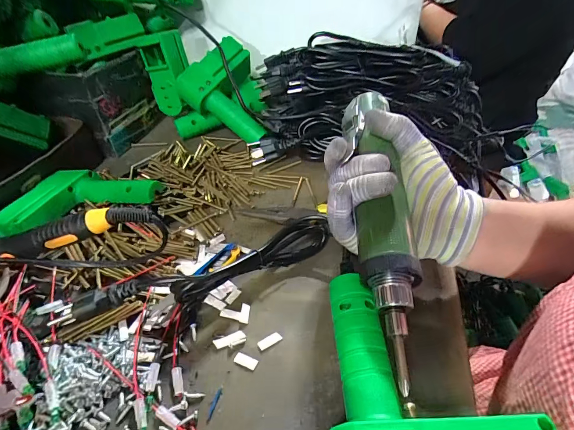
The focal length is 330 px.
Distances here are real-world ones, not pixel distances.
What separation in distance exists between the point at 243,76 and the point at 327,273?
36.9 centimetres

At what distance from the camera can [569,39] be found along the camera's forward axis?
2.838 feet

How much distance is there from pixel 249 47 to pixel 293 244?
391 mm

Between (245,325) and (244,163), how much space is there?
0.248m

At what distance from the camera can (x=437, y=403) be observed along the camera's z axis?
23.2cm

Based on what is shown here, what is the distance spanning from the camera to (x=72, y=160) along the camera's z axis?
0.472 meters

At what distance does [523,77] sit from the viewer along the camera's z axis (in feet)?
2.894

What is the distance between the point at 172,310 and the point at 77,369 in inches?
3.02

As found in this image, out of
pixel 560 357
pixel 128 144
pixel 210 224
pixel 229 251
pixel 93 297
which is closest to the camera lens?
pixel 560 357

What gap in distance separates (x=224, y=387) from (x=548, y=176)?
72.61 inches

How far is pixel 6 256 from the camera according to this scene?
0.228 m

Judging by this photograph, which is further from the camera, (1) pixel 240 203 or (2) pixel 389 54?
(2) pixel 389 54

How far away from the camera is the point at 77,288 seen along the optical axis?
308 millimetres

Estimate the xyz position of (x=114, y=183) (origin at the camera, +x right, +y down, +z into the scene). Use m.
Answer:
(-0.198, -0.036, 0.378)

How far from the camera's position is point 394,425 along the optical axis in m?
0.174

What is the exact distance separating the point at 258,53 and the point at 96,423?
0.542 m

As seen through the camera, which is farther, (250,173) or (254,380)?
(250,173)

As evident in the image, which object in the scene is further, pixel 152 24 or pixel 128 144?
pixel 152 24

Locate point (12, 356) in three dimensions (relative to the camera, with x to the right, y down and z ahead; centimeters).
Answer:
(-20.1, 10.4, 24.2)

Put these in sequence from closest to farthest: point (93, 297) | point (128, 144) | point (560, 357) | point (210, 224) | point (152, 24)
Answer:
point (560, 357)
point (93, 297)
point (210, 224)
point (128, 144)
point (152, 24)

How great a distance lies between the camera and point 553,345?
196 mm

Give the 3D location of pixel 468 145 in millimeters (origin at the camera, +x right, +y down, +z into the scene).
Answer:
(264, -101, 479)

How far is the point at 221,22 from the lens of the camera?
515 millimetres
